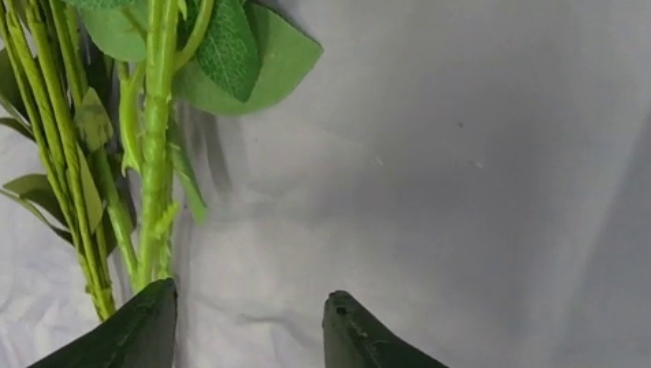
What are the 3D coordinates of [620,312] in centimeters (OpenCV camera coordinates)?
(6.4, 2.8, 13.4)

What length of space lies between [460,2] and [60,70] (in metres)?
0.117

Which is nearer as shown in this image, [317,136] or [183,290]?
[317,136]

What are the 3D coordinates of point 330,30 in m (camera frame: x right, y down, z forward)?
(0.001, -0.041, 0.163)

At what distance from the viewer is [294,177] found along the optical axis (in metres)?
0.175

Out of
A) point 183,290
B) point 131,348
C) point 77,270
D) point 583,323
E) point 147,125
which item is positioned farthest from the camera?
point 77,270

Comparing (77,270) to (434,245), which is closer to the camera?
(434,245)

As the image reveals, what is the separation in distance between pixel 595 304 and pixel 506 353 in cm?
2.5

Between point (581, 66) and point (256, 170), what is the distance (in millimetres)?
90

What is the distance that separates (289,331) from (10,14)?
124 millimetres

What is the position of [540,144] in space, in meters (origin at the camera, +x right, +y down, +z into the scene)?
(0.049, -0.009, 0.142)

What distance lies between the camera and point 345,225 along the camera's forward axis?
6.65 inches

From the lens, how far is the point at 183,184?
171 millimetres

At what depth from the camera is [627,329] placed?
133mm

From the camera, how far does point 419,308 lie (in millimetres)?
161

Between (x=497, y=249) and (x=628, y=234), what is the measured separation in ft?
0.093

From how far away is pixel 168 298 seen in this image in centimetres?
13.9

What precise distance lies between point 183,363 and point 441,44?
138 mm

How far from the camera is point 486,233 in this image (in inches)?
5.91

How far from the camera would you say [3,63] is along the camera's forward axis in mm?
180

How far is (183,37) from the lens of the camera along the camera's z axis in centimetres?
15.5

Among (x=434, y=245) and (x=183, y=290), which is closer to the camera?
(x=434, y=245)

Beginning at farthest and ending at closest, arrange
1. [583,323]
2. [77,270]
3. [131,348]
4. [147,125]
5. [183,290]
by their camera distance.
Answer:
[77,270] → [183,290] → [147,125] → [583,323] → [131,348]
